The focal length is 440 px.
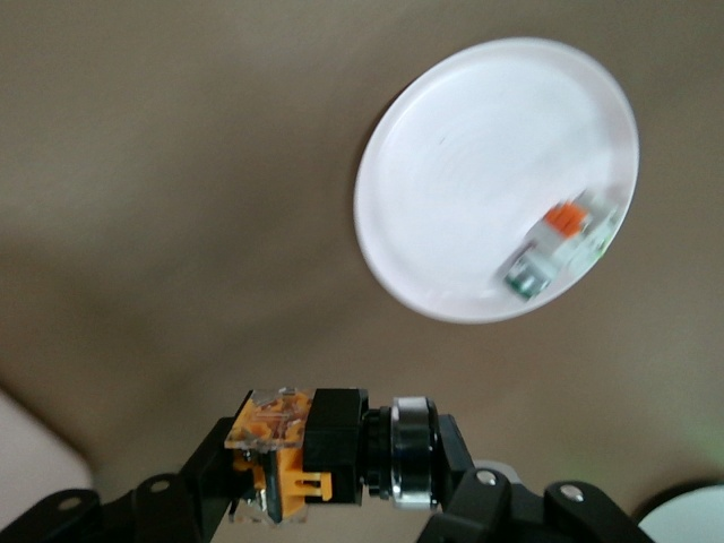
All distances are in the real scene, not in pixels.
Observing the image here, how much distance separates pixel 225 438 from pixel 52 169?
0.23 meters

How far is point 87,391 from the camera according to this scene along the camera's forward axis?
0.34m

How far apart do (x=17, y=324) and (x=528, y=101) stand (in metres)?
0.38

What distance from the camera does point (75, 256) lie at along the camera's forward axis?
291 mm

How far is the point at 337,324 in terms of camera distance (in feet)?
1.10

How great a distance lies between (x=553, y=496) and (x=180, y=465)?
370 mm

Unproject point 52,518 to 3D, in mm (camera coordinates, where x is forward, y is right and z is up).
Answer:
(97, -69, -55)

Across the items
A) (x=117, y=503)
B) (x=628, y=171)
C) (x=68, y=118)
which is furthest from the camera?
(x=628, y=171)

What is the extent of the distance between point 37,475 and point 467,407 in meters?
0.34

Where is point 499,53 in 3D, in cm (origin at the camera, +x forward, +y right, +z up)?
(25.2, 7.8, 12.7)

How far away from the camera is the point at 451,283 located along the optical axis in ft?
1.06

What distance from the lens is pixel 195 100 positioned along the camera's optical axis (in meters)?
0.26

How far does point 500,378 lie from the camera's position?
37.7 centimetres

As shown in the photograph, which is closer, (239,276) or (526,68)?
(526,68)

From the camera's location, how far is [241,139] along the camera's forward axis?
0.27m

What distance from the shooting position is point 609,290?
346 mm

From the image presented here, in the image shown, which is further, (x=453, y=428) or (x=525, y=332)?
(x=525, y=332)
